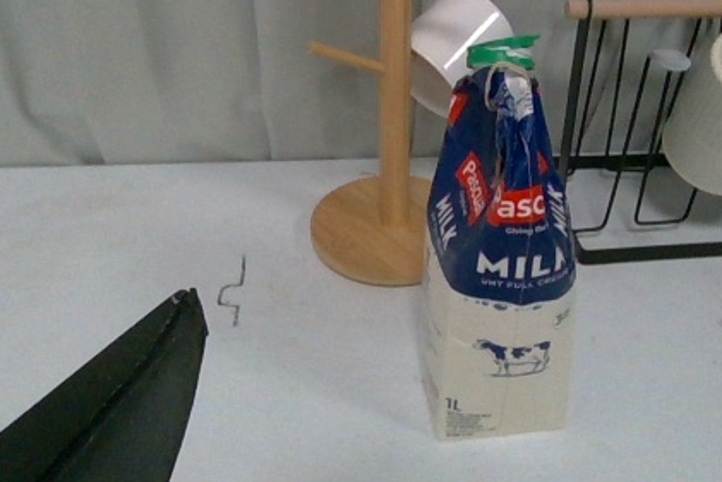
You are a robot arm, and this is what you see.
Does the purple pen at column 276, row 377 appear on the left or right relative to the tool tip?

Not found

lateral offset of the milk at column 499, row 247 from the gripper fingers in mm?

Right 31 millimeters

